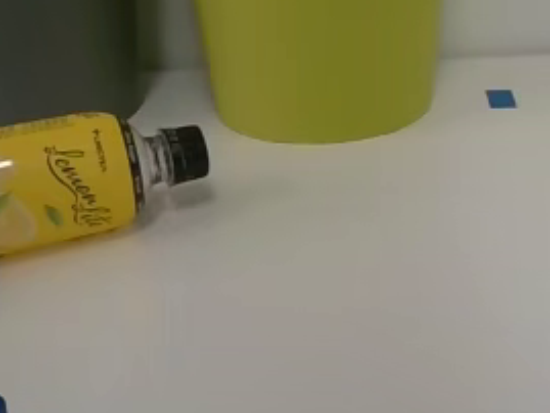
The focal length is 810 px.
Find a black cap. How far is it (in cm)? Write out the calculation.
Position in the image: (191, 156)
Opposite edges: (182, 127), (192, 179)
Size in pixels = √((192 − 182)² + (179 − 127)²) = 53 px
Actual size ≈ 3.0 cm
Depth = focal length × actual size ÷ size in pixels = 810 × 3.0 ÷ 53 = 45.8 cm
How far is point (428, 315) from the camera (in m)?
0.35
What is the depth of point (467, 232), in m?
0.41
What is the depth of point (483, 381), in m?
0.31
